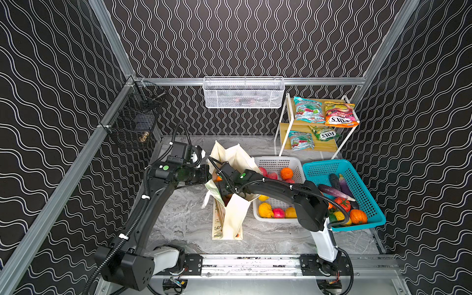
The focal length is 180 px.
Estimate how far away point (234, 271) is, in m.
0.75
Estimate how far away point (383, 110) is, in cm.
83.9
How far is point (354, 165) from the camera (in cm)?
103.3
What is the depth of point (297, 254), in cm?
79.5
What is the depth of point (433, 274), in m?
0.61
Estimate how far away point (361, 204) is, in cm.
88.3
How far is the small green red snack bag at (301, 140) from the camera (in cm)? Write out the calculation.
Edge pixels: (290, 140), (312, 139)
Actual span ≈ 11.3 cm
Span in the image = √((312 - 290)² + (140 - 139)²) = 22 px
Depth = focal length · actual span / span in the image = 180 · 11.3 / 22 = 92.5 cm
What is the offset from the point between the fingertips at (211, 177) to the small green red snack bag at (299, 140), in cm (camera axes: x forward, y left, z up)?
17.5, -42.1, 16.7
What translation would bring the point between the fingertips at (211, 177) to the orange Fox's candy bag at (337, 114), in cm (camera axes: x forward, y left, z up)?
4.8, -54.5, 27.0
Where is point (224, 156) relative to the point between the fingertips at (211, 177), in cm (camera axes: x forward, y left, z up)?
7.9, -4.8, 8.7
